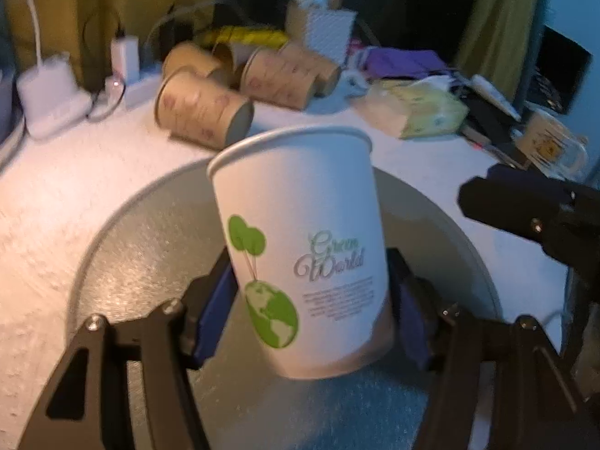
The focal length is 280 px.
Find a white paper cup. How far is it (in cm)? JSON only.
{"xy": [302, 253], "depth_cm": 8.3}
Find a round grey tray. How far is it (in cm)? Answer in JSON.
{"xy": [137, 253], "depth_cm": 16.2}
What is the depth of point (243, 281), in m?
0.092
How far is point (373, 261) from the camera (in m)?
0.090
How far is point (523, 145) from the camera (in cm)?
37.4
